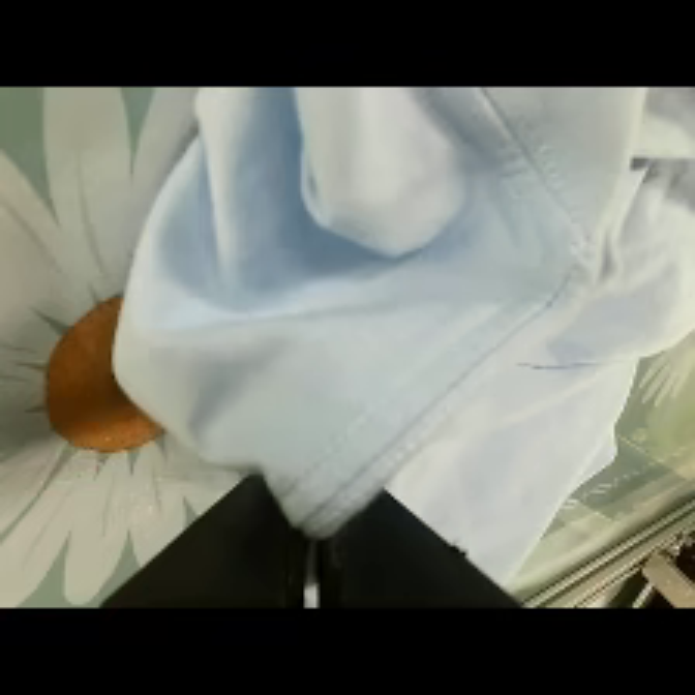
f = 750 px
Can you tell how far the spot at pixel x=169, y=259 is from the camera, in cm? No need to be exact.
About 13 cm.
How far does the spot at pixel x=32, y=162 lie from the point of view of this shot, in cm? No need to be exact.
About 12 cm.
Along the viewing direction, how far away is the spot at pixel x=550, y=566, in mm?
About 406 mm.
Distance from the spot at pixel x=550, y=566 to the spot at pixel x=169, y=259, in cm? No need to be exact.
About 34 cm.
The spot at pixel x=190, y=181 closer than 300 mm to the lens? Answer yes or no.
Yes.
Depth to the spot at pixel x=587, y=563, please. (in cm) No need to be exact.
About 45 cm.
